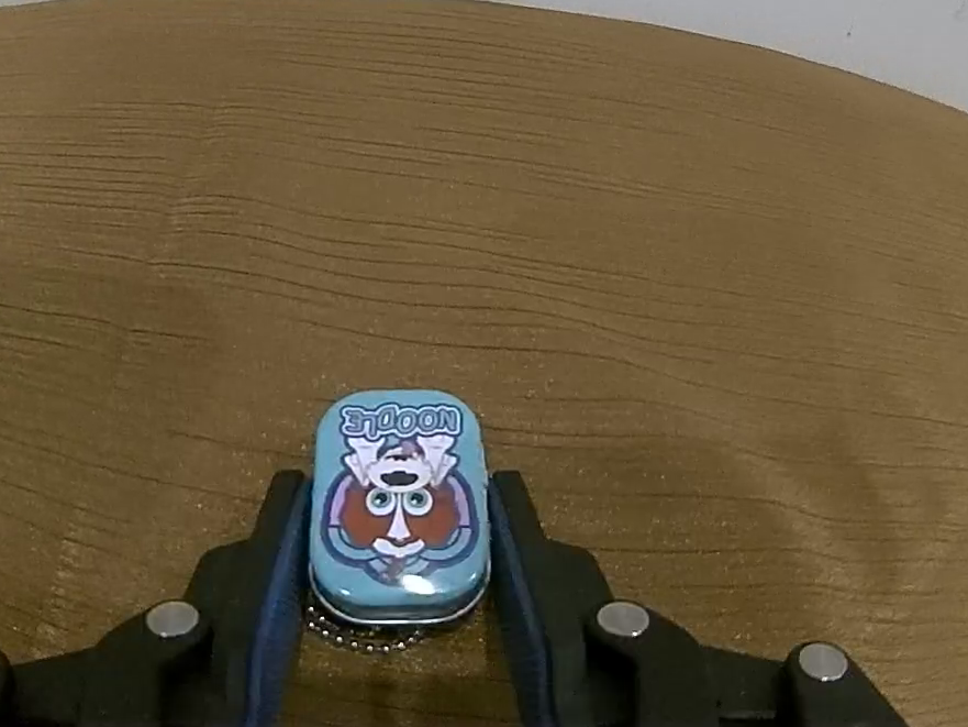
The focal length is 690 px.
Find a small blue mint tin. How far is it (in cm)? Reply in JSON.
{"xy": [401, 476], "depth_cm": 11.5}
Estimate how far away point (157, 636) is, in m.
0.07
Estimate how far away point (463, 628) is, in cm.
12.1
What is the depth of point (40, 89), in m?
0.25
